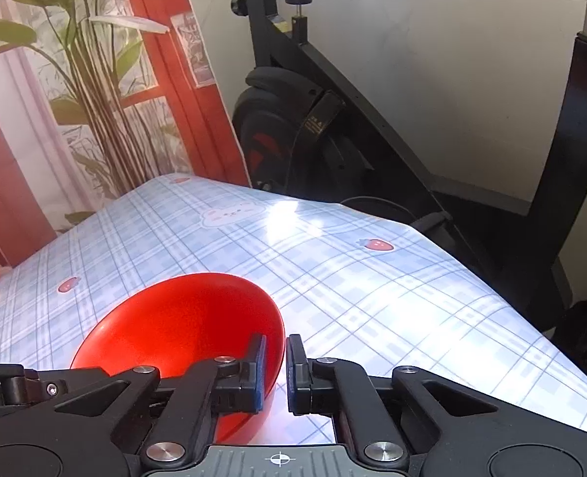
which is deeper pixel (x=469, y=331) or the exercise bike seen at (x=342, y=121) The exercise bike seen at (x=342, y=121)
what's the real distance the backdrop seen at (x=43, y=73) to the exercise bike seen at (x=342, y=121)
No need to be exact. 21 inches
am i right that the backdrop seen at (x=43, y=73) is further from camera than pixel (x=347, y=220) Yes
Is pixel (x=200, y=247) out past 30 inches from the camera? No
